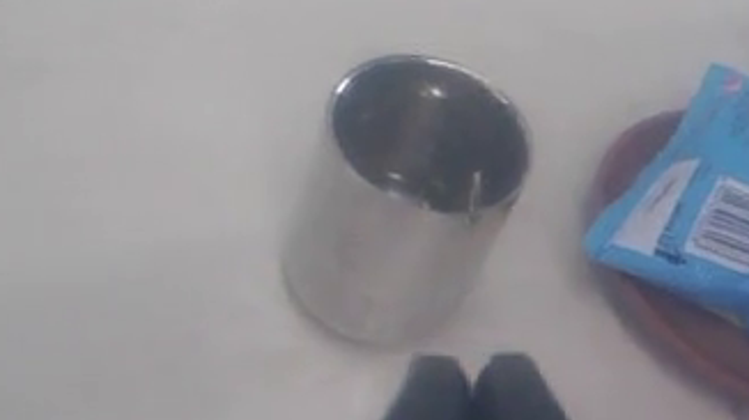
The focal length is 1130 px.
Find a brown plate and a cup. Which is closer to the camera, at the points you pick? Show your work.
Brown plate: at (717, 352), depth ≈ 41.9 cm
Cup: at (421, 164), depth ≈ 37.9 cm
Compare the depths: 37.9 < 41.9
Closer to the camera: cup
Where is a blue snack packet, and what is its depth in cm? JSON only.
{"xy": [747, 219], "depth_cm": 41.2}
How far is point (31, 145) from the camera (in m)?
0.419
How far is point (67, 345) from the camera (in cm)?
36.6
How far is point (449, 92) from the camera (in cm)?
37.4
